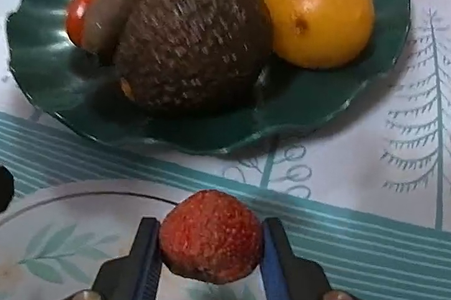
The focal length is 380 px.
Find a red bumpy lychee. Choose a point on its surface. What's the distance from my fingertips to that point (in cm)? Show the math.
Where the fingertips would meet: at (213, 233), depth ≈ 12.9 cm
Red bumpy lychee: at (211, 238), depth ≈ 10.3 cm
Forward = object depth − fingertip depth = 10.3 − 12.9 = -2.6 cm
Right of the fingertips ≈ -0.1 cm
Down from the fingertips ≈ -0.6 cm
Total distance = √(forward² + right² + down²) = √((-2.6)² + (-0.1)² + (-0.6)²) = 2.7 cm
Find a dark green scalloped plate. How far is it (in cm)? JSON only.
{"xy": [59, 99], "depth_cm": 17.2}
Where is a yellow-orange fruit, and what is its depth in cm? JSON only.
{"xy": [316, 12], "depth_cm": 14.9}
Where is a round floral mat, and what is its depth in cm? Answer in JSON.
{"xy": [59, 248], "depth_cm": 15.3}
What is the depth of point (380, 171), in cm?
15.7
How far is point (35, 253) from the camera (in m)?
0.15
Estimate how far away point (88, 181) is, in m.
0.17
